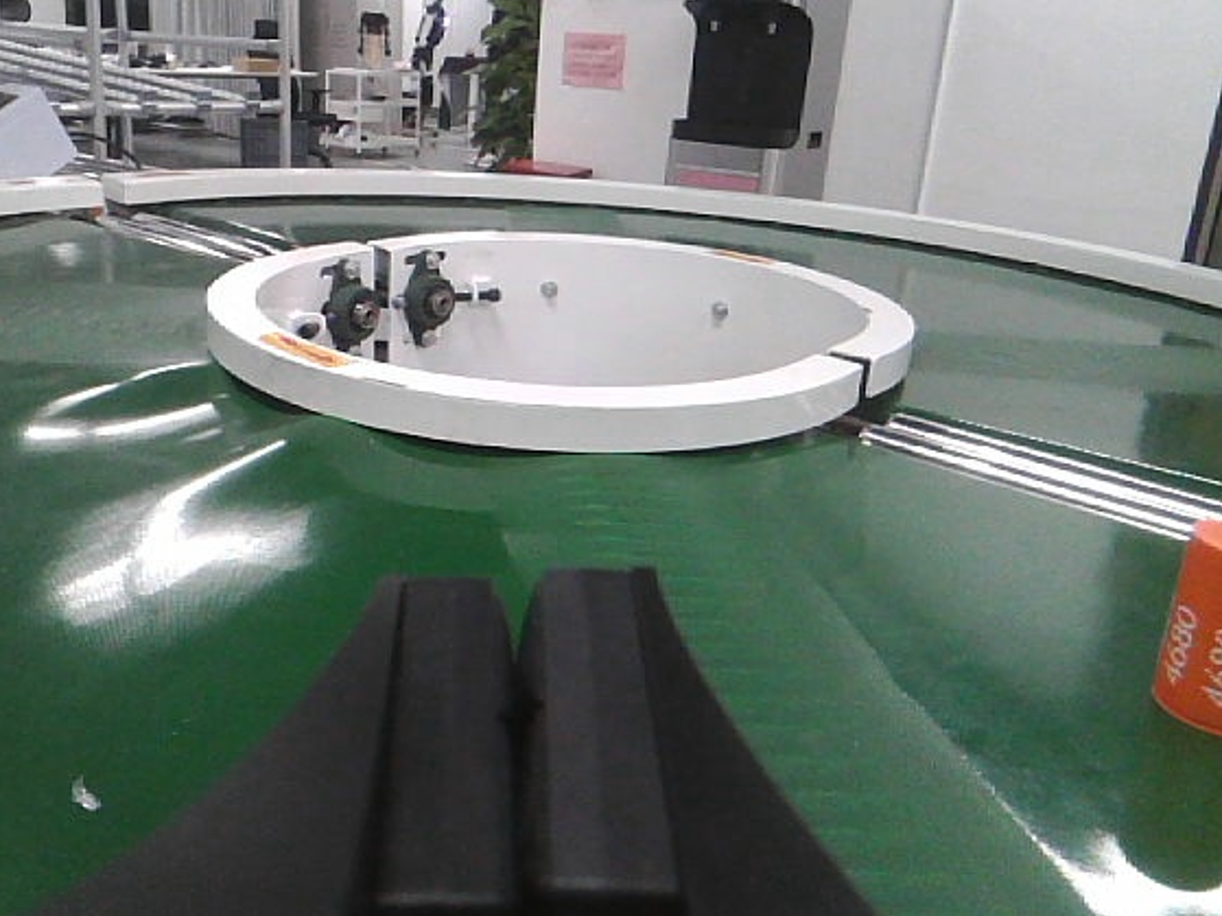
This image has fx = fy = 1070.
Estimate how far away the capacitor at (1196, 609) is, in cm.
43.0
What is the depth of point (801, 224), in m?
1.608
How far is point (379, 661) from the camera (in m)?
0.102
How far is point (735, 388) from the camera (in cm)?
70.6
